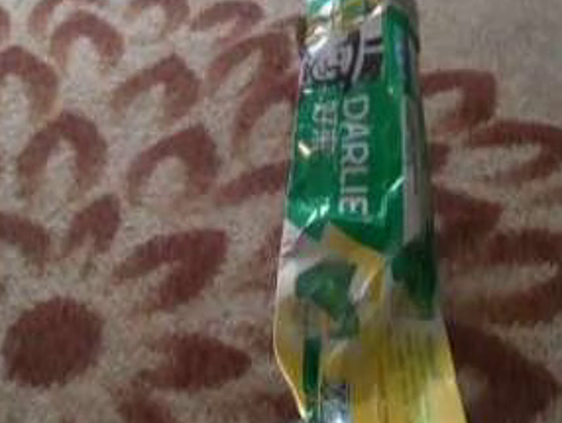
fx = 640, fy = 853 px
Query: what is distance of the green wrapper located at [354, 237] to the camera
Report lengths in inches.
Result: Approximately 10.5 in.
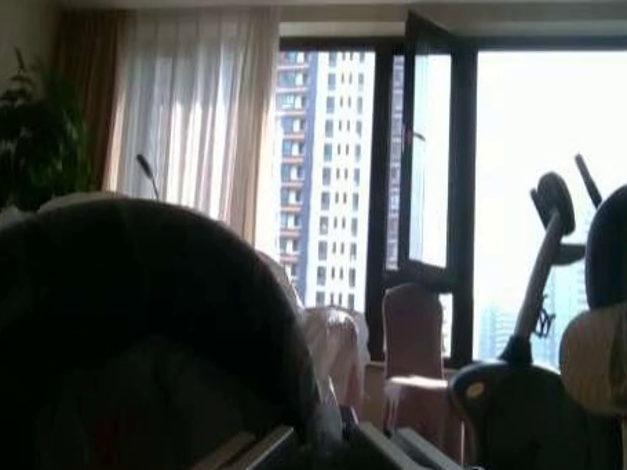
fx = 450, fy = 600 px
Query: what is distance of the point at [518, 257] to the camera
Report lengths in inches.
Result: Approximately 128.5 in.
